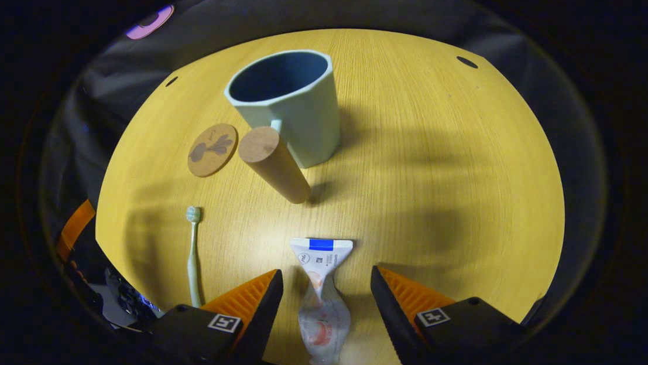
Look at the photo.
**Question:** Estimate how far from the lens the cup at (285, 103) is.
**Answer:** 0.085 m.

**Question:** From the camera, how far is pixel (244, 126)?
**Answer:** 0.198 m.

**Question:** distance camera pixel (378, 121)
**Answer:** 0.174 m.

